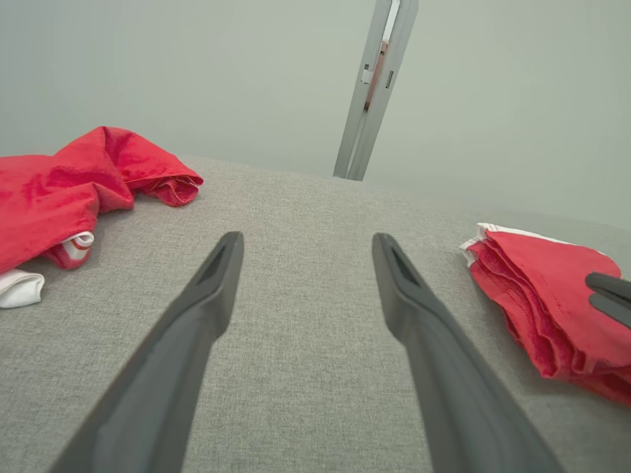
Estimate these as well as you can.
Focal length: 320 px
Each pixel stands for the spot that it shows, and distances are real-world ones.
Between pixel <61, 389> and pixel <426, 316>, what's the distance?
19.9 cm
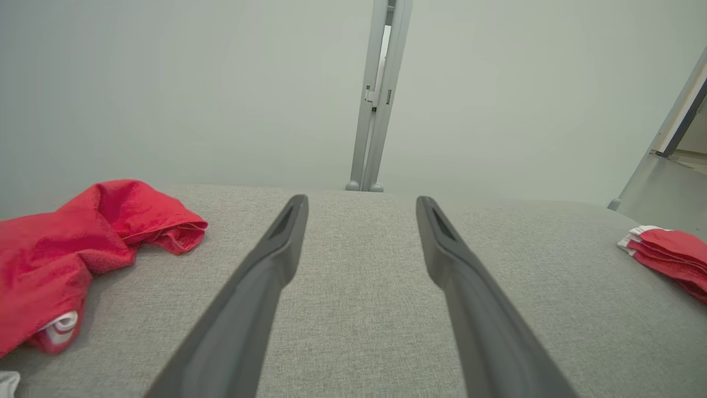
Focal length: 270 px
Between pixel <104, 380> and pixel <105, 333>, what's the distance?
3.9 cm
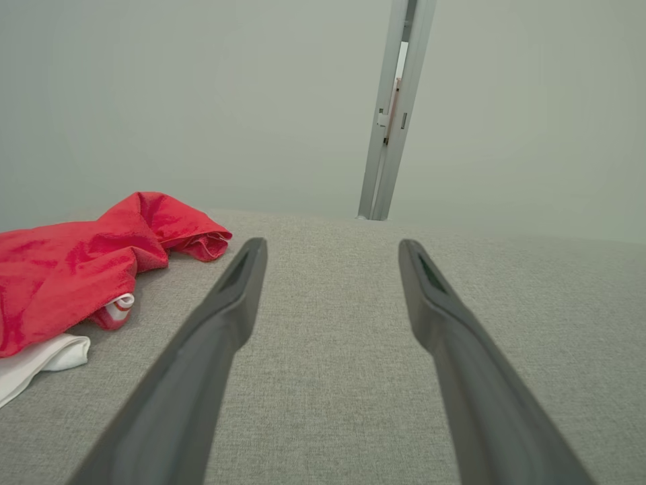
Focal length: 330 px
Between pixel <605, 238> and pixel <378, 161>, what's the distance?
70.3 cm
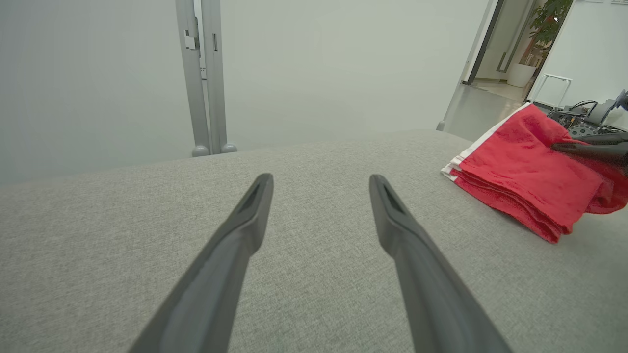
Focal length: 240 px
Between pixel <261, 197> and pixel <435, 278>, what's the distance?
6.0 cm
